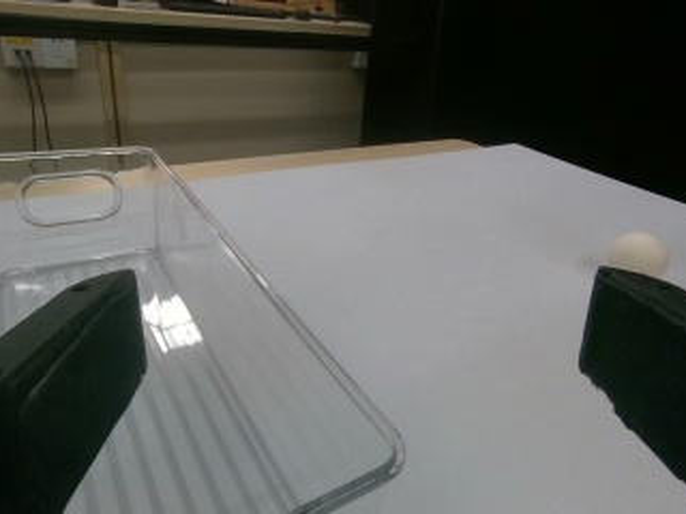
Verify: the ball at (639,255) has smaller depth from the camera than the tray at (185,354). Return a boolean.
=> False
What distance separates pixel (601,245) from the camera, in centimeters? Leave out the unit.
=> 42.7
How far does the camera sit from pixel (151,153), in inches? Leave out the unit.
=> 11.0
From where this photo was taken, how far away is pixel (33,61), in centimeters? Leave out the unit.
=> 119.1
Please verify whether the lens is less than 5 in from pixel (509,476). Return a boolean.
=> False
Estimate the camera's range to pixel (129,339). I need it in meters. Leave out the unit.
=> 0.078
